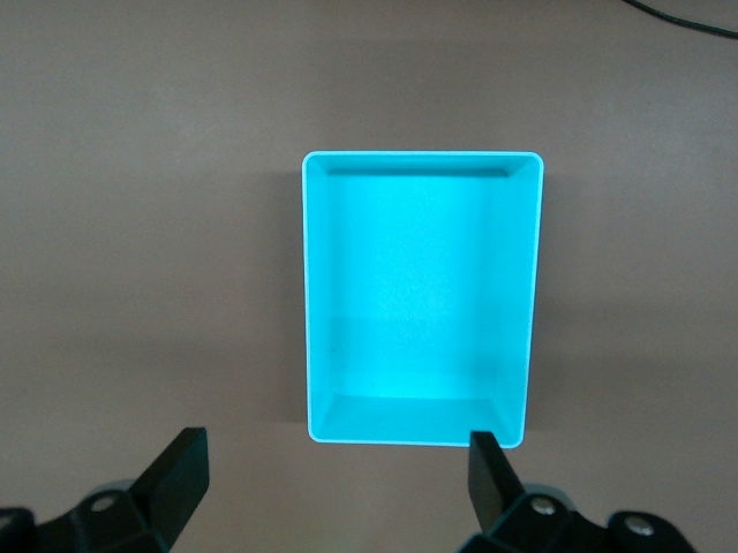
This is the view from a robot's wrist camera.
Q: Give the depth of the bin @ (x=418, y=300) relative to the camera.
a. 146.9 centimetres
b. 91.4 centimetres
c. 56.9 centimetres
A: c. 56.9 centimetres
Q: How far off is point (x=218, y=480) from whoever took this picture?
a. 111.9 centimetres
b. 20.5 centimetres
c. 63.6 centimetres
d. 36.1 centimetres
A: c. 63.6 centimetres
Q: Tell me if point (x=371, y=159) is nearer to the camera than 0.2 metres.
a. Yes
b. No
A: b. No
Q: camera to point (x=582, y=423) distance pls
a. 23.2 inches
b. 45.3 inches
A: a. 23.2 inches
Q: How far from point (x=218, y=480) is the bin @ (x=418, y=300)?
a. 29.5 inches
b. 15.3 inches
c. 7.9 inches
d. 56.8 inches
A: b. 15.3 inches
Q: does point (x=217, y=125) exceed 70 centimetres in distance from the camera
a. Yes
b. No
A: b. No
